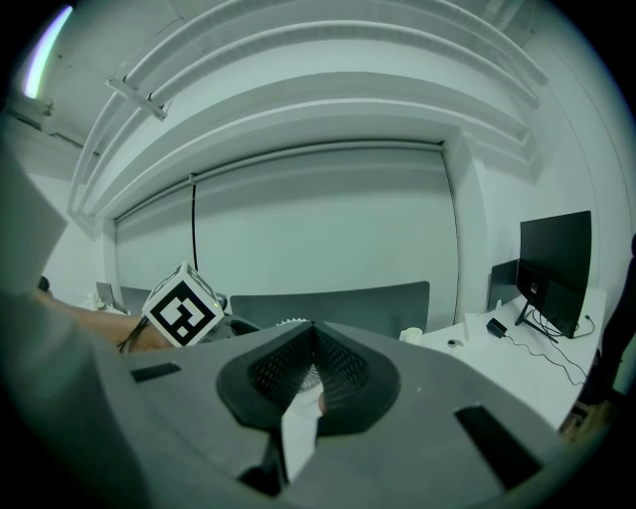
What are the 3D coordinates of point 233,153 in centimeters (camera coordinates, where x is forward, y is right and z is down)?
(76.0, -52.4, -60.1)

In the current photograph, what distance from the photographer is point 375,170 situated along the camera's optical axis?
0.763 metres

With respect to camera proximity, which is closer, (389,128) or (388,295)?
(388,295)

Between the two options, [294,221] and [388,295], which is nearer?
[388,295]

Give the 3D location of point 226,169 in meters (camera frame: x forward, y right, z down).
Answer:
(0.818, -0.597, -0.529)

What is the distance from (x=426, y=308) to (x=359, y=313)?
0.285m

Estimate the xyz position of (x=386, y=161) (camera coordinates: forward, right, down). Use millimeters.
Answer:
(757, 398, -521)

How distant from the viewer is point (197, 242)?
0.869 meters

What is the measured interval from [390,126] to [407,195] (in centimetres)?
40.0

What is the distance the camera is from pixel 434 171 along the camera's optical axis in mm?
731

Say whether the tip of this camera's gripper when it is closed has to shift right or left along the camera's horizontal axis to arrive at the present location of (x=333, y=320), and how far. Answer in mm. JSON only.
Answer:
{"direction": "right", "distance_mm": 66}

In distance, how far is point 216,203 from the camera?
84.9 centimetres

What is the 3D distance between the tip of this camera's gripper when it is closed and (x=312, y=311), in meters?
0.462

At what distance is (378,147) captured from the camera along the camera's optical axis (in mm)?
754

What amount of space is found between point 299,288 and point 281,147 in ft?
2.774

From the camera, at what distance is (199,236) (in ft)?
2.843

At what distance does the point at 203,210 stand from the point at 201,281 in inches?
39.61

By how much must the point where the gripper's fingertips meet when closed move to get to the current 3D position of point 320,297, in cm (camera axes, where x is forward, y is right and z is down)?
(42.4, 1.7, 11.8)

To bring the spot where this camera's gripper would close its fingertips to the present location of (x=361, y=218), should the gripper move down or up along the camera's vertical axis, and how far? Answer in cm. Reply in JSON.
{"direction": "up", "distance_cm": 22.7}

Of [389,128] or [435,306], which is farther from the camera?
[435,306]

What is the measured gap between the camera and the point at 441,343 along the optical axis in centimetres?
43.7

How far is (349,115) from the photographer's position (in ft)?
1.899

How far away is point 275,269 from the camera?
0.818 metres

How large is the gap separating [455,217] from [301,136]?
40.83 inches

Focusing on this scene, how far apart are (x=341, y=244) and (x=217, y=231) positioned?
30.52 inches
